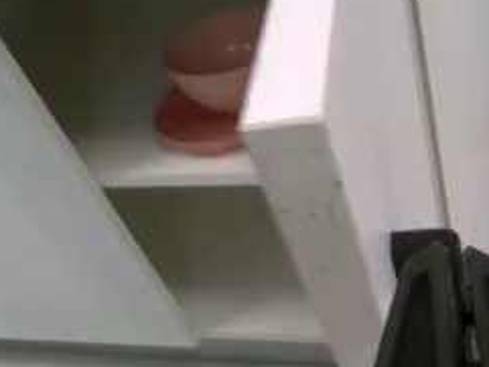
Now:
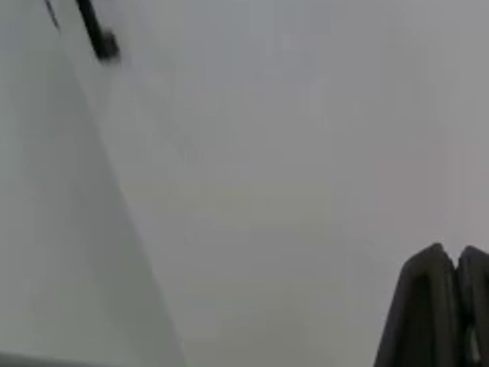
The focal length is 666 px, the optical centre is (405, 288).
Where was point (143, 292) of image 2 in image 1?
[98, 279]
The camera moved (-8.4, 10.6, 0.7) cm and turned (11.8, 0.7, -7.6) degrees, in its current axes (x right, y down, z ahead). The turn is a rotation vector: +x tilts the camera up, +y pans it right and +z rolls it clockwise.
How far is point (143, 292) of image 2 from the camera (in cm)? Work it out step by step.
In image 1: (98, 279)
Lens distortion: small
Corrected for the turn = (98, 279) rotated by (-11.8, -0.7, 7.6) degrees = (79, 375)
Parallax in y = 375 − 292 = 83 px
Pixels from centre = 375 − 288 = 87 px
Depth = (focal length × move down − pixels from centre × move ahead) ÷ parallax = (666 × 10.6 − 87 × 0.7) ÷ 83 = (7059.6 − 60.9) ÷ 83 = 6998.7 ÷ 83 = 84.3 cm
